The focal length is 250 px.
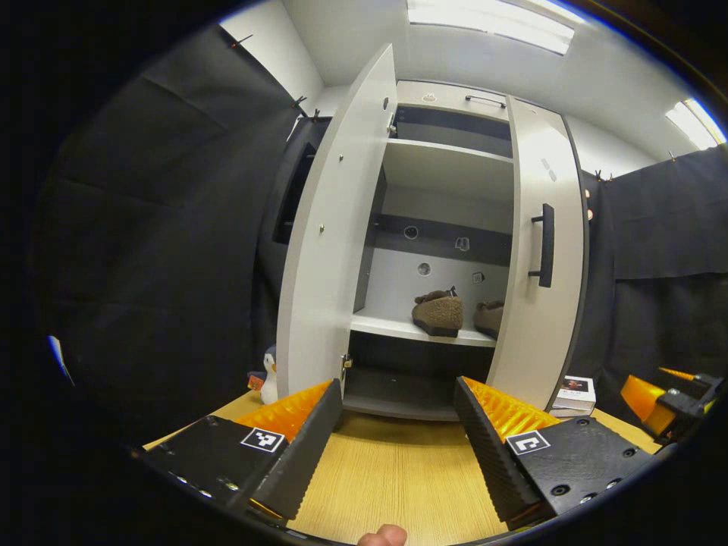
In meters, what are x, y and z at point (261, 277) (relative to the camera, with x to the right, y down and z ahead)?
(-0.434, 0.021, 0.953)

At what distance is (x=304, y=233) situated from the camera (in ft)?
0.688

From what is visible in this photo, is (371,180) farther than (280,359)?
Yes

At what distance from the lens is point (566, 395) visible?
42.9cm

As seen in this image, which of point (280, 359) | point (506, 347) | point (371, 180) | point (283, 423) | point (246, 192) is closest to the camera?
point (283, 423)

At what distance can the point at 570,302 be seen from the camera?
0.334m

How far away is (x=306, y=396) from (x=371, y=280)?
0.622m

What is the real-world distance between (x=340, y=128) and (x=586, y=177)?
1.323 metres

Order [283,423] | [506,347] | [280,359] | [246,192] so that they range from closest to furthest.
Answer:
[283,423], [280,359], [506,347], [246,192]

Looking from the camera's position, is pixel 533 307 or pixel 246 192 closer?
pixel 533 307

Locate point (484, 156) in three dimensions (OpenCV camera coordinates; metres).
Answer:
(0.255, -0.302, 0.436)

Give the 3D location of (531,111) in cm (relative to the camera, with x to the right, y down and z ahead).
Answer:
(38.1, -47.0, 35.8)

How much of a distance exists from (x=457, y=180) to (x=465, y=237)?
0.648ft

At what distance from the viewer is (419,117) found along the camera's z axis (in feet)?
1.751

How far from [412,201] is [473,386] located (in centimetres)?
67.6

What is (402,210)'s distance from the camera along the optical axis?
713mm

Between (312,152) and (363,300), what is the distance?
0.525m

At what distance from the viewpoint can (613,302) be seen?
2.160 ft

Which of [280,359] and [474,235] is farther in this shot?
[474,235]

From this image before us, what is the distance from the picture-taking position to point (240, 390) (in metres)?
0.822

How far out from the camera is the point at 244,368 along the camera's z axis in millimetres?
869

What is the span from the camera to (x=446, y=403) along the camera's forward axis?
0.453 meters

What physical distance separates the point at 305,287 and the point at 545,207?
1.305 ft
